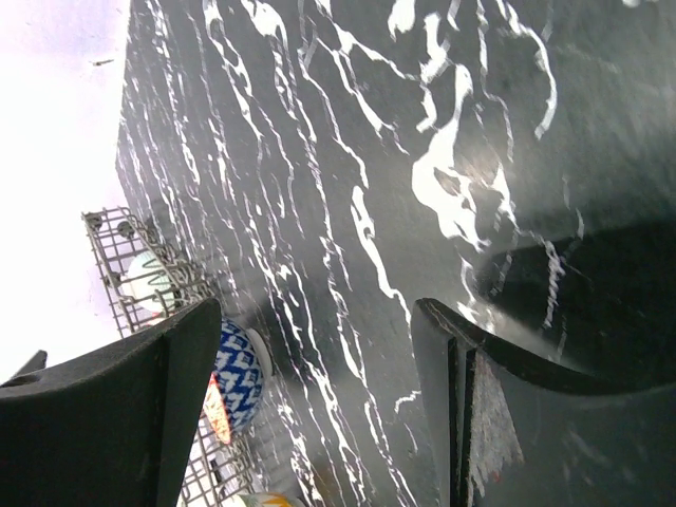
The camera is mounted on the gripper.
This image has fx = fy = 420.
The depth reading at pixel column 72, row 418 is 6.2 cm.
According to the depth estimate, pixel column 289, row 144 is 22.8 cm from the camera.
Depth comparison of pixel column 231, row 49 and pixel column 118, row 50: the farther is pixel column 118, row 50.
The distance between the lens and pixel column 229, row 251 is 37.9 cm.
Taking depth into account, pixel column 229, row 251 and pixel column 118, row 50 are 33.7 cm apart.
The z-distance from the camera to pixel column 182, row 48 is 32.9 cm.
